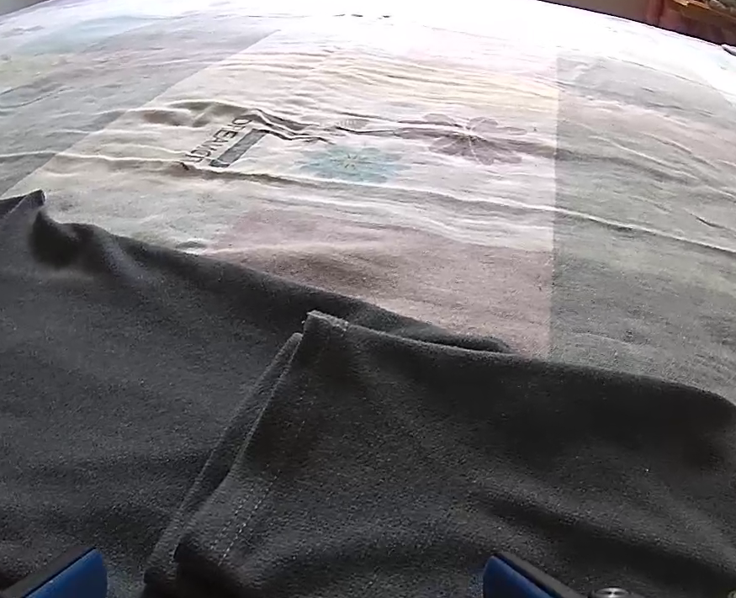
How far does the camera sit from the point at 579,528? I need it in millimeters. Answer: Around 171 millimeters
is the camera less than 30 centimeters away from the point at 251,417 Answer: Yes
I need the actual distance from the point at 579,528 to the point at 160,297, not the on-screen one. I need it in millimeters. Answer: Around 188 millimeters
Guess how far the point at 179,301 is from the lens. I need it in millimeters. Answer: Around 256 millimeters
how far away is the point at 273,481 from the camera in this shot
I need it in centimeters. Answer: Around 18.0 centimeters
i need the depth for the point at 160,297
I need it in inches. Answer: Around 10.2 inches
